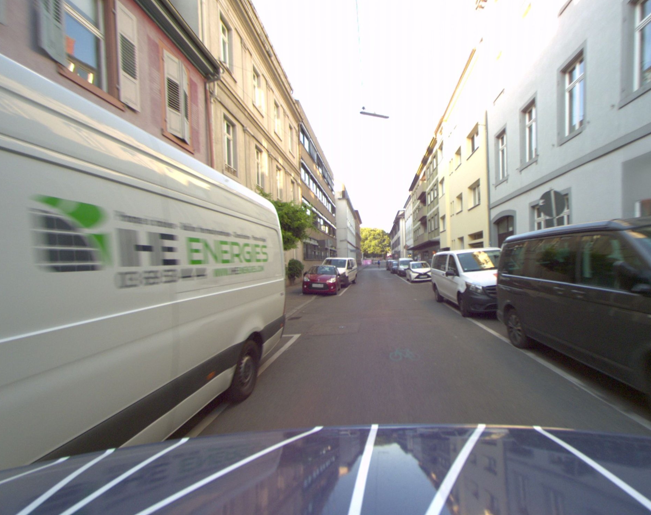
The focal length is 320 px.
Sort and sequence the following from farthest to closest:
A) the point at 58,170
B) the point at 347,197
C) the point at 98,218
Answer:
the point at 347,197, the point at 98,218, the point at 58,170

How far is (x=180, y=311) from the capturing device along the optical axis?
8.77 feet

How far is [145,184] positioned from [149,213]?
0.21 m

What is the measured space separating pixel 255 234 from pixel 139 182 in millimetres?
1921

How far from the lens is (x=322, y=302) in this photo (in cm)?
1407

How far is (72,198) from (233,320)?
187 centimetres

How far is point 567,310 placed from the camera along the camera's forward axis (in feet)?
11.1

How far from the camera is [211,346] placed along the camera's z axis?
3.05 m

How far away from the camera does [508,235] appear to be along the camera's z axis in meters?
13.6

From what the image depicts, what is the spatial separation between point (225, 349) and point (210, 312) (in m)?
0.47

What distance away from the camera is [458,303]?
327 inches

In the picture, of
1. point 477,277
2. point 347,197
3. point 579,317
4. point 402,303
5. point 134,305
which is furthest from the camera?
point 347,197

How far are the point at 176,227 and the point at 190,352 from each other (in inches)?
39.6

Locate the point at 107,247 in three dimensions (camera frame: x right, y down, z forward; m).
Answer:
(-1.23, -0.05, 2.07)

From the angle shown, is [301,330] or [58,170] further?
[301,330]

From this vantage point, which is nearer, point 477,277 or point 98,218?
point 98,218

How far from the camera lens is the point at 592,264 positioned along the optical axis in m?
3.15

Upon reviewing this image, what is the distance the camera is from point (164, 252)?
8.33 ft

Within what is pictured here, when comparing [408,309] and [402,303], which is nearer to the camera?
[408,309]

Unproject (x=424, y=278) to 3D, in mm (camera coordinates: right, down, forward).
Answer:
(6909, 1442, 20931)

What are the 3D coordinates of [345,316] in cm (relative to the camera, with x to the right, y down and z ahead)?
(71, 188, 999)

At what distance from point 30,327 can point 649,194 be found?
31.7 ft

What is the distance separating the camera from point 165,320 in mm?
2507
